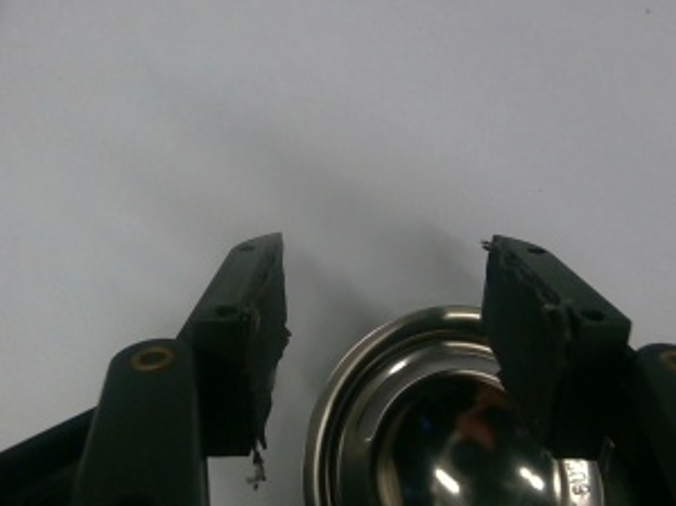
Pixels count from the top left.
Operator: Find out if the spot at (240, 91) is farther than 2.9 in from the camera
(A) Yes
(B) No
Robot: A
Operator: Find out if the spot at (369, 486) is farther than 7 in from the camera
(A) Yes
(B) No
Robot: B
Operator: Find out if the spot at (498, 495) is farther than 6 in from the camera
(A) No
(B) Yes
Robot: A
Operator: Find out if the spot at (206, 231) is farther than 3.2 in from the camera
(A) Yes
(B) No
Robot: A
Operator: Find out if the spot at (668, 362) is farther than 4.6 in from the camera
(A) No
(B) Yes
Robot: A
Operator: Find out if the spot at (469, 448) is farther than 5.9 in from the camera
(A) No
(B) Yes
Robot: A
